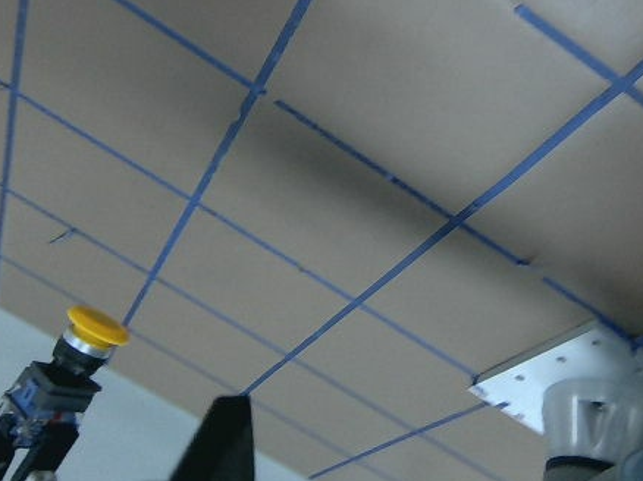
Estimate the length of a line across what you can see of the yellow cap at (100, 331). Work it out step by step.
Actual size ≈ 4.9 cm
Endpoints: (67, 311), (122, 344)
Size in pixels = √((122 - 67)² + (344 - 311)²) = 64 px
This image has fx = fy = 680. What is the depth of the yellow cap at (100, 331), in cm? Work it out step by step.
Distance = focal length × actual size / size in pixels = 680 × 4.9 / 64 = 52.1 cm
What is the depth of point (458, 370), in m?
0.910
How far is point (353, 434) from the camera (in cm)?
117.9
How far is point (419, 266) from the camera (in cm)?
77.5
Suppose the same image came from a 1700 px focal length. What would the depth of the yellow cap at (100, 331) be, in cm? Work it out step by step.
Distance = focal length × actual size / size in pixels = 1700 × 4.9 / 64 = 130.2 cm
